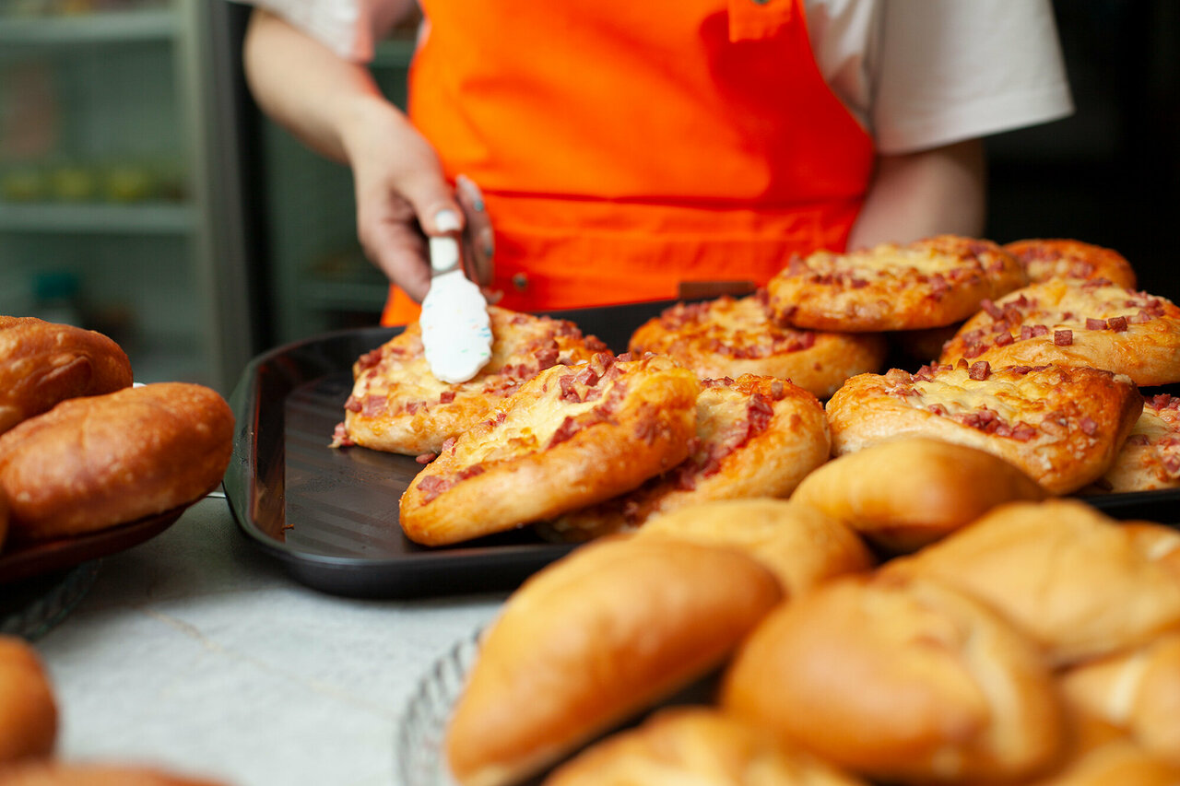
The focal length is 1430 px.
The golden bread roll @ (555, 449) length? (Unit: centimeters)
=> close to 12.5 cm
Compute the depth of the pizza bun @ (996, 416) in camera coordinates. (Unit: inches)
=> Roughly 22.9 in from the viewpoint.
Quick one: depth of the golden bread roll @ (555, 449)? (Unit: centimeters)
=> Depth: 54.0 cm.
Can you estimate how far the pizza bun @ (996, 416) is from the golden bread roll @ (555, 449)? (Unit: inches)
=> It's about 7.2 in.
